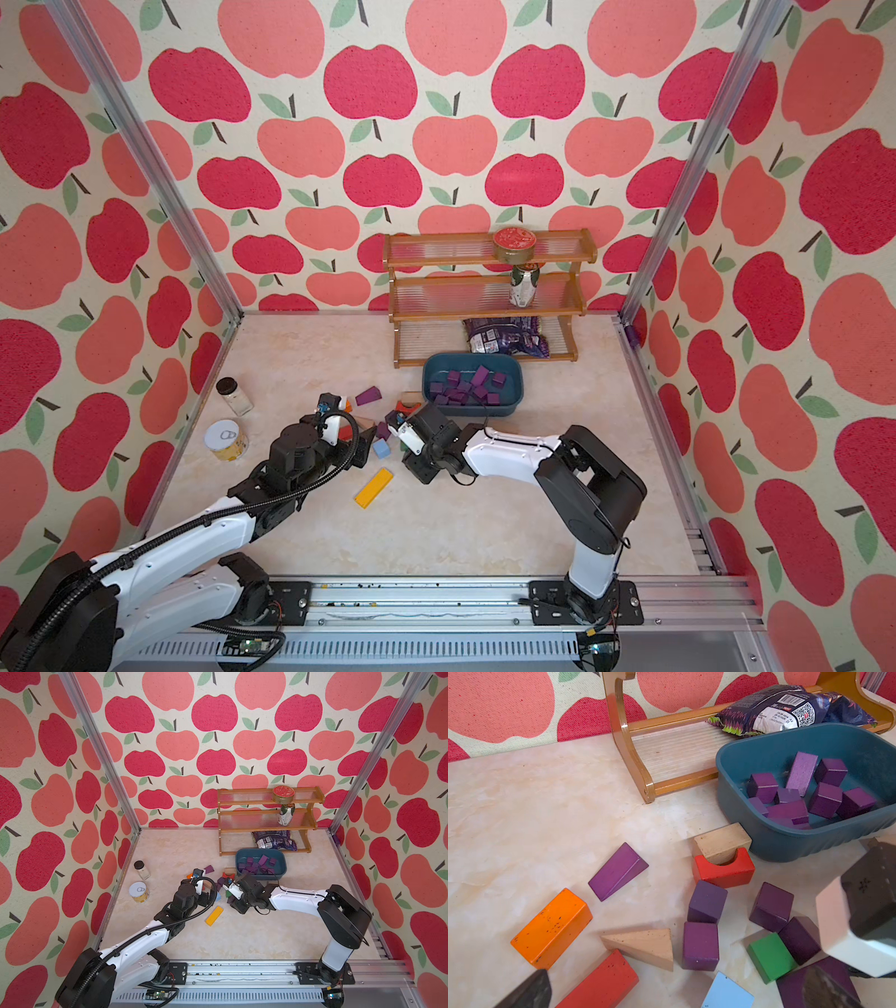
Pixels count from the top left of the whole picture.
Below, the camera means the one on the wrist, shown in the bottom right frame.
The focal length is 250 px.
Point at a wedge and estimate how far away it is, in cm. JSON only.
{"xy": [616, 871], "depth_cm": 26.6}
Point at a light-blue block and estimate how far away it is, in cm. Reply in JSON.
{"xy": [726, 1005], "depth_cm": 17.9}
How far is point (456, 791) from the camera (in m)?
0.363
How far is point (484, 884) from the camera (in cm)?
27.1
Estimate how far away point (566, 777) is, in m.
0.389
